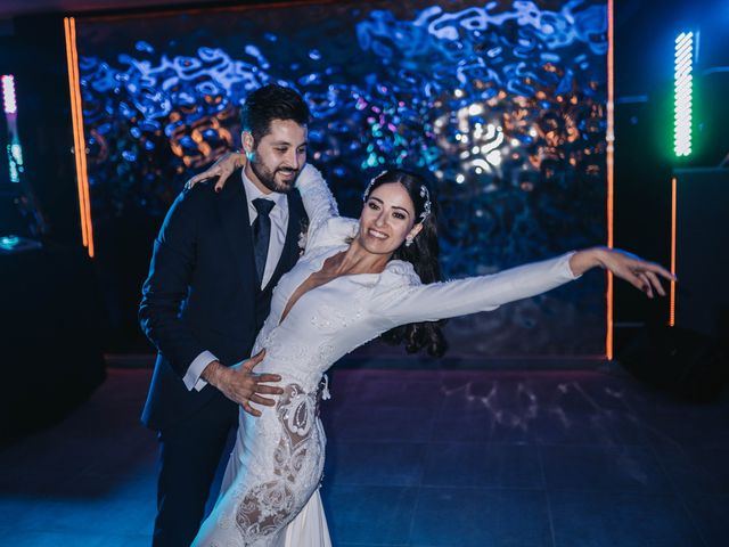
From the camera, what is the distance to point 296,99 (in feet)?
6.82

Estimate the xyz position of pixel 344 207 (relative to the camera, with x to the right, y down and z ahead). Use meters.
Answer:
(-0.15, -0.50, 5.44)

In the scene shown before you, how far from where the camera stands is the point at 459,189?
5.36 meters

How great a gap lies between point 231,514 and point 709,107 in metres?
3.99

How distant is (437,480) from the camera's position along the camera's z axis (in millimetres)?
3416

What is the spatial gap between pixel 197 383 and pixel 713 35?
14.1 ft

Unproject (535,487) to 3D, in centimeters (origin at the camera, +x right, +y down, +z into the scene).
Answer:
(80, 99, 330)

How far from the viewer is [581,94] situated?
513 cm

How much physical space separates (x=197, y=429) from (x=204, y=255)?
0.50 meters

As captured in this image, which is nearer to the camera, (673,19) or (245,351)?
(245,351)

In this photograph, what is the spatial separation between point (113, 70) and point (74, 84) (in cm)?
35

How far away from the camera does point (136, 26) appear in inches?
218

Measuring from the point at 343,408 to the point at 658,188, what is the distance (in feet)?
9.00

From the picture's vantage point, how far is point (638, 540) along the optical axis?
279 cm

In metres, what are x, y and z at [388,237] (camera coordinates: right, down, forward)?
(0.07, -0.10, 1.96)

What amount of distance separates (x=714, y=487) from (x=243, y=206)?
256 cm

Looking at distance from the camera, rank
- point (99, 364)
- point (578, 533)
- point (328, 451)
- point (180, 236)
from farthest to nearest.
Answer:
point (99, 364)
point (328, 451)
point (578, 533)
point (180, 236)

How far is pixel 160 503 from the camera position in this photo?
203 cm

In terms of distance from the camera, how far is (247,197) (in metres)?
2.11

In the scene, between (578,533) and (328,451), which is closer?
(578,533)

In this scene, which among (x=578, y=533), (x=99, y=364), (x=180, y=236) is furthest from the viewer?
(x=99, y=364)

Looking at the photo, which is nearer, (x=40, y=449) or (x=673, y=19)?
(x=40, y=449)

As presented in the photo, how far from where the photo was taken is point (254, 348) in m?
1.99
